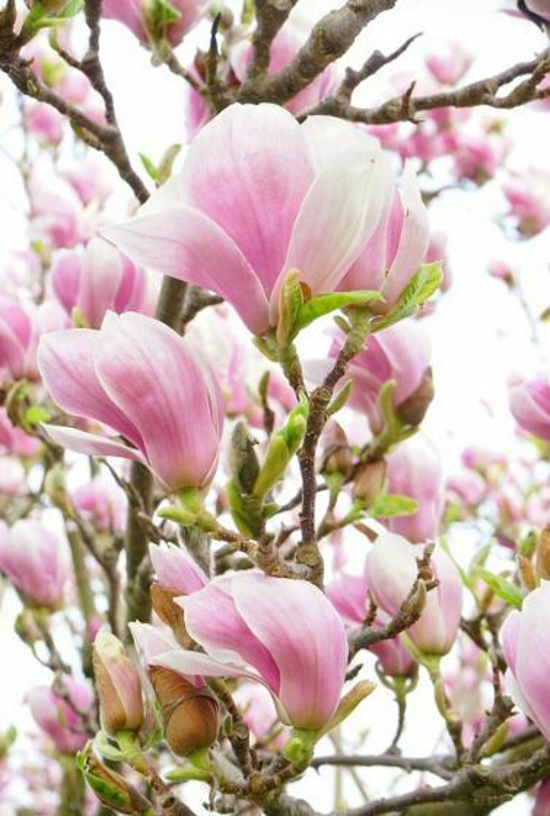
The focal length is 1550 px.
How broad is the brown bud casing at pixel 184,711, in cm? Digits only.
2.1
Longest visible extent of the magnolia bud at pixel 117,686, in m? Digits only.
0.039
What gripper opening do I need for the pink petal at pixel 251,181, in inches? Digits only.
1.7
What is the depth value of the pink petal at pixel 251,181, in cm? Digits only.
53.5
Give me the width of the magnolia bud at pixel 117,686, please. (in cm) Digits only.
1.6
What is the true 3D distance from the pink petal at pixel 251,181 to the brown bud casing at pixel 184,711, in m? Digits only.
0.197
